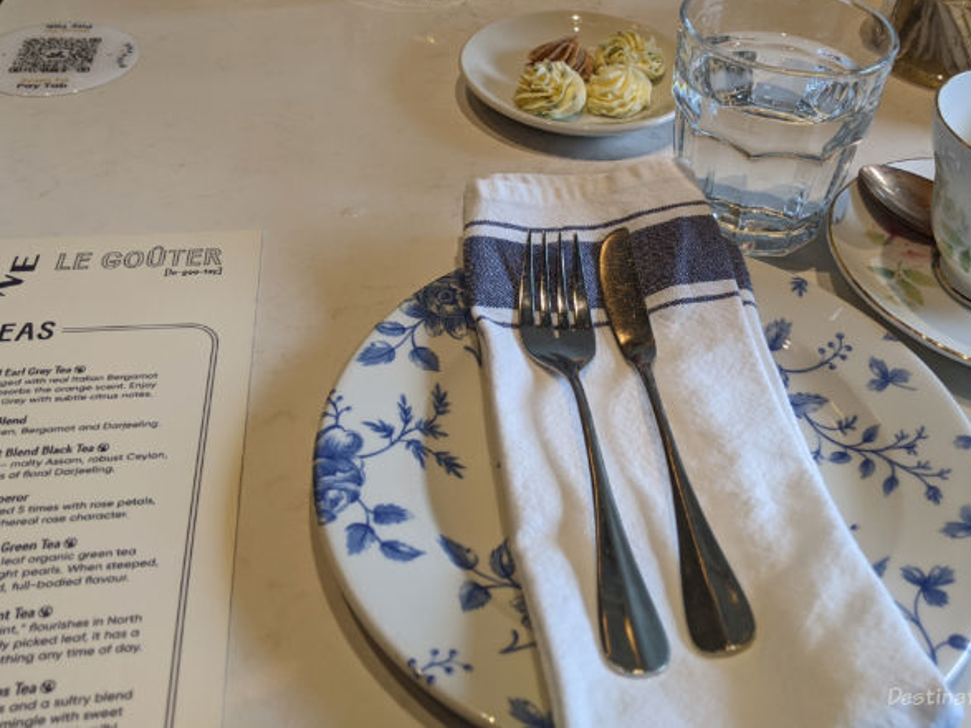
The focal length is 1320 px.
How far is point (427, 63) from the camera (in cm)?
64.9
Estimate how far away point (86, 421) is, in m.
0.438
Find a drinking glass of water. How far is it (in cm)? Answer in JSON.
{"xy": [776, 103], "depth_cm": 52.7}
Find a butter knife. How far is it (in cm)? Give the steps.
Pixel: (695, 536)
Edge pixels: (609, 235), (728, 652)
Span in the image = sqrt((728 - 609)^2 + (652 - 235)^2) = 434 px
Real span ≈ 12.8 cm
Depth = focal length * real span / span in the image = 1320 * 12.8 / 434 = 38.9 cm
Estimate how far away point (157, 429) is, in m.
0.438
